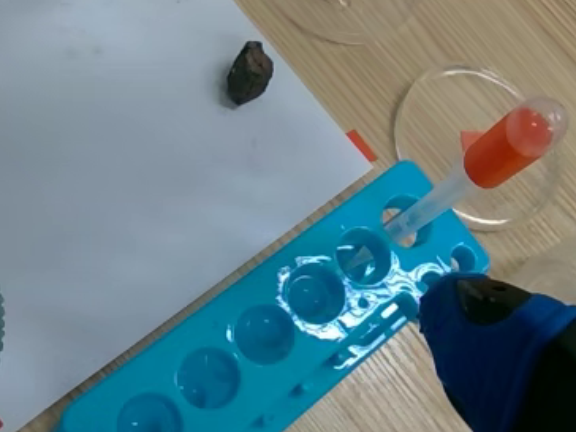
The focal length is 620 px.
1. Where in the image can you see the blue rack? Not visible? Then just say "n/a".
(279, 361)
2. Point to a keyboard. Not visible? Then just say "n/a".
n/a
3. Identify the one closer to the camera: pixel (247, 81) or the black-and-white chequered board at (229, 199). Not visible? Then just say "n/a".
n/a
